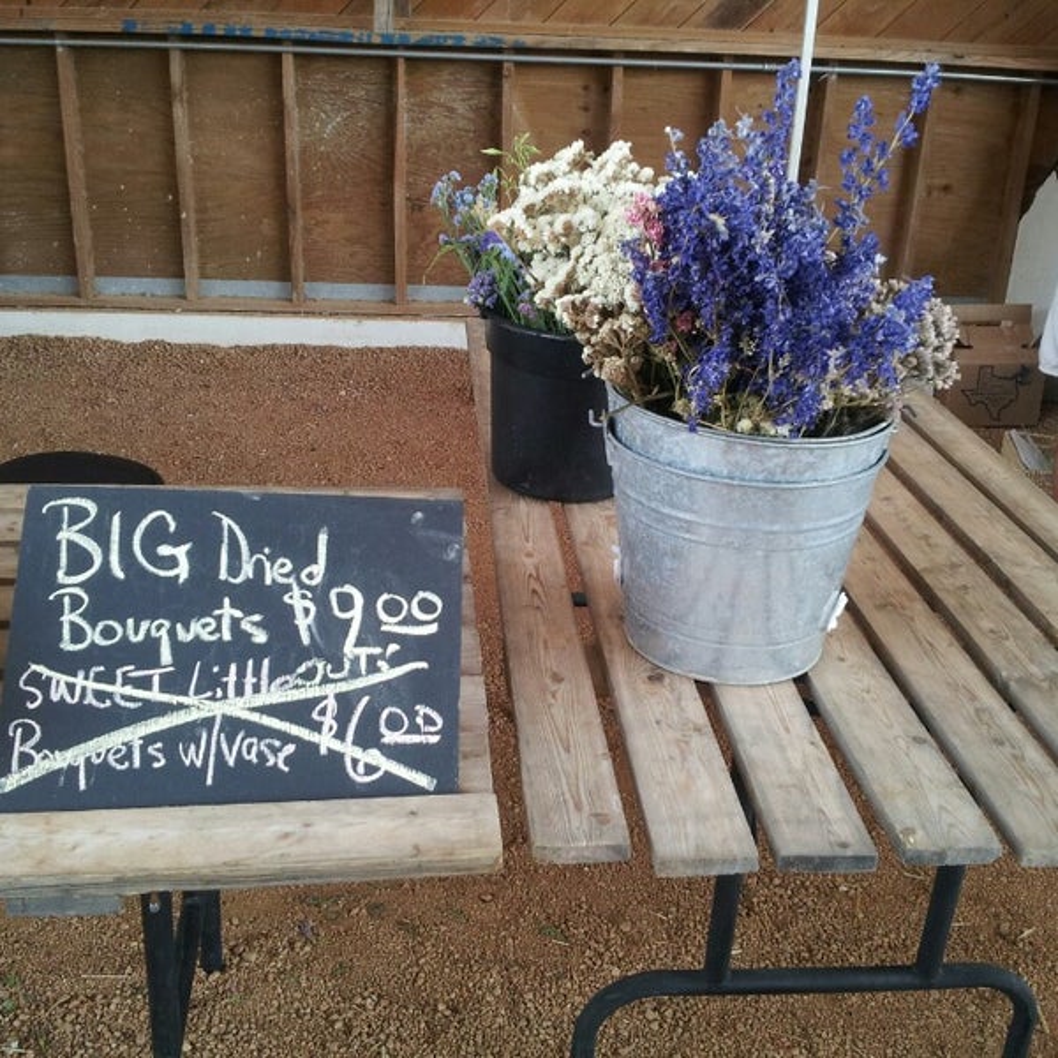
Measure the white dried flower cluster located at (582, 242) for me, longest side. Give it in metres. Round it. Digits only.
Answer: 0.3
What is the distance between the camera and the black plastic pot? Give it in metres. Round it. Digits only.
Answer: 2.6
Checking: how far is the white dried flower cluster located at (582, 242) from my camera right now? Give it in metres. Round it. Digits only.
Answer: 2.3
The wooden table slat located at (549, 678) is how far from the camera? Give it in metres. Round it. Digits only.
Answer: 2.3
